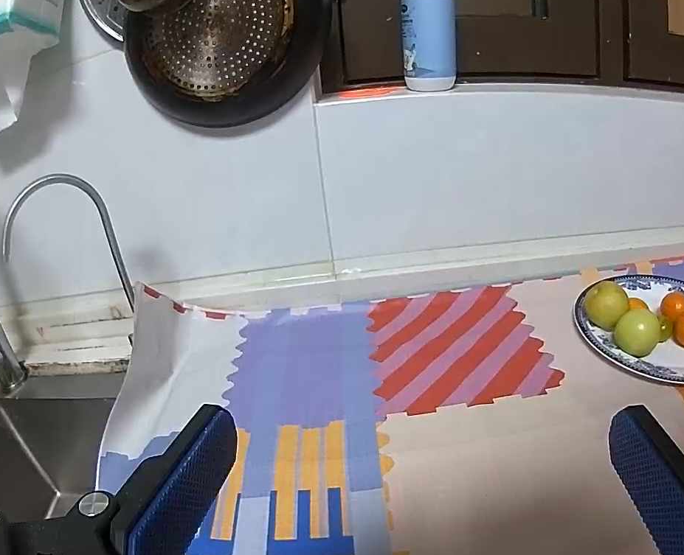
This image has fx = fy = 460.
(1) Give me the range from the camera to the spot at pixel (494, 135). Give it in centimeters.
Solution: 46.7 centimeters
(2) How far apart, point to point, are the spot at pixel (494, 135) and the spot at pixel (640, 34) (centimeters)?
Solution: 28.6 centimeters
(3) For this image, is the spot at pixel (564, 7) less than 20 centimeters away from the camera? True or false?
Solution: false
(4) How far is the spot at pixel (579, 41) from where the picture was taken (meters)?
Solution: 0.469 meters
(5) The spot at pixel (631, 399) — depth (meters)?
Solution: 0.333 meters
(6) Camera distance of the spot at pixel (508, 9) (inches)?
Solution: 18.4 inches
